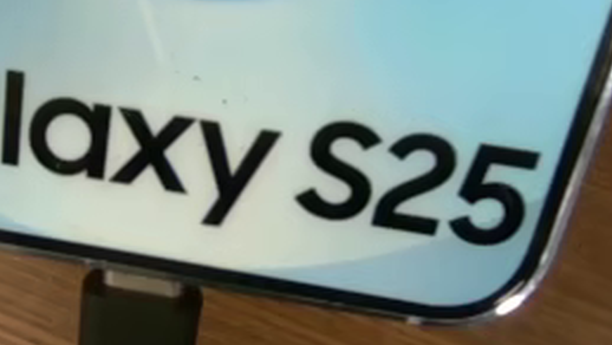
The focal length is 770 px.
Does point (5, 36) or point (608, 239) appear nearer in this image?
point (5, 36)

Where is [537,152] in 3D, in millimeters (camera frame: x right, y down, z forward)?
(19, -1, 71)

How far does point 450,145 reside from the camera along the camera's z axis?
7.1cm

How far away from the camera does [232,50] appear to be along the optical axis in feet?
0.220

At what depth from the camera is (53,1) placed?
6.5cm

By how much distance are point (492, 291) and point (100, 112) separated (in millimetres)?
39

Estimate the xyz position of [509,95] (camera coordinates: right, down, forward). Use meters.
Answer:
(0.016, -0.006, 0.070)

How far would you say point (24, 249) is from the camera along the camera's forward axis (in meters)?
0.071

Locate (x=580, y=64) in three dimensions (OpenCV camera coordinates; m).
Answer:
(0.021, -0.008, 0.070)

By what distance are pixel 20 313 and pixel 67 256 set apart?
0.191 meters

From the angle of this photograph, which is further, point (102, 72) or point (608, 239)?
point (608, 239)

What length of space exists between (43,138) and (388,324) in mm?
188

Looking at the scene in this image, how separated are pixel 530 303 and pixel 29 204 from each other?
0.650 feet

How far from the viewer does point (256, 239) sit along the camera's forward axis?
72mm

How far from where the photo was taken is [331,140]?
2.75 inches

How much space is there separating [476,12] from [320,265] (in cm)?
2.5

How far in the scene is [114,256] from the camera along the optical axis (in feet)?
0.234

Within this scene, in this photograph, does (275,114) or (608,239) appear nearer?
(275,114)

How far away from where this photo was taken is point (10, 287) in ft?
0.798

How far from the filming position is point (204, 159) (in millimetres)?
69
